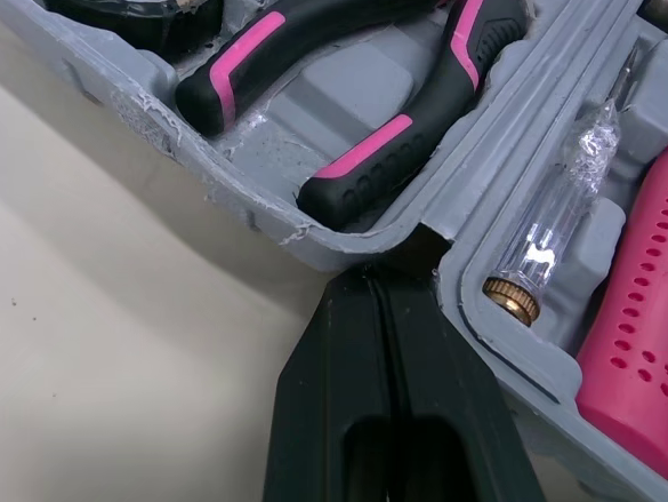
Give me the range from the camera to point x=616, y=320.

approx. 9.4 cm

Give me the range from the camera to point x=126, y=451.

approx. 8.0 cm

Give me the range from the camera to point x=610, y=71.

approx. 12.9 cm

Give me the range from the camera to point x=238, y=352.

approx. 9.2 cm

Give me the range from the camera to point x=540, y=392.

approx. 7.7 cm

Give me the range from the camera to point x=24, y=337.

approx. 8.4 cm

